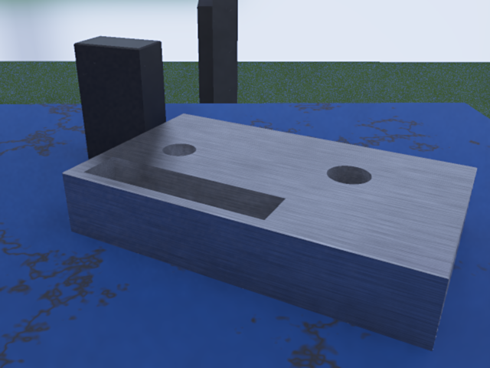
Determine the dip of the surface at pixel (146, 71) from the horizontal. 90°
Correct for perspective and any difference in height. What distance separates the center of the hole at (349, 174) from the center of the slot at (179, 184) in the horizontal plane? 7.9 centimetres
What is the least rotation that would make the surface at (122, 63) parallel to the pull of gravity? 0°
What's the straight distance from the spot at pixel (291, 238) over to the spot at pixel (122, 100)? 15.9 centimetres
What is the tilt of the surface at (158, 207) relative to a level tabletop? 90°
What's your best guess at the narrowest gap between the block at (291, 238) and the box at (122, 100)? 1.0 centimetres
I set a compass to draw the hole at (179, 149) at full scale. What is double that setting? 1.8 centimetres
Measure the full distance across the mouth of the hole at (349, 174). 2.1 centimetres
